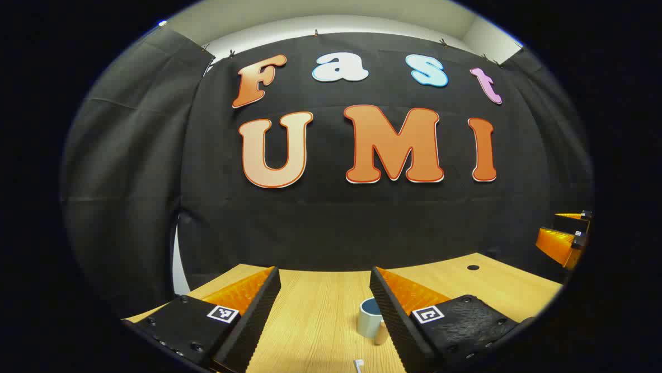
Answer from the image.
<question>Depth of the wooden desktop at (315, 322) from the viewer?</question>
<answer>0.332 m.</answer>
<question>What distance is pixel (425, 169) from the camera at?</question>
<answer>0.641 m.</answer>
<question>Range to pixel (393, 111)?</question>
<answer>0.691 m.</answer>
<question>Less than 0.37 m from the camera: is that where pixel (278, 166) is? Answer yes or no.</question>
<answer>No.</answer>
